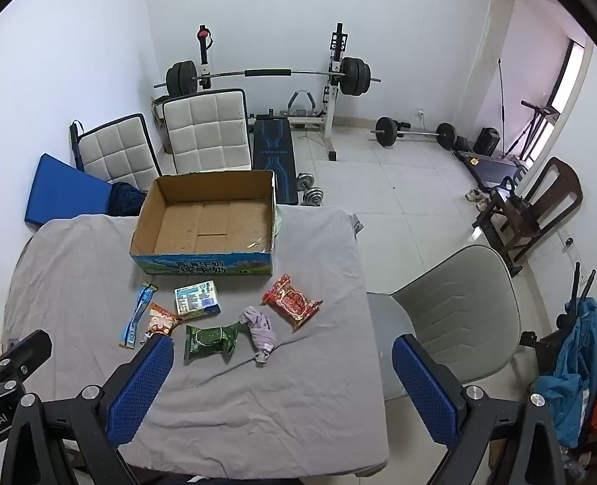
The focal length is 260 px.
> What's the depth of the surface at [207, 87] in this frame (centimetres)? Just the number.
165.0
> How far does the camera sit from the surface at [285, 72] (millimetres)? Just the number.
1600
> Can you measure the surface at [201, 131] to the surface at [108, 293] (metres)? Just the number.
0.865
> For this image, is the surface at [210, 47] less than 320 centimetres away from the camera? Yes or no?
yes
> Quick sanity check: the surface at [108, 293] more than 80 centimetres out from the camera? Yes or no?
no
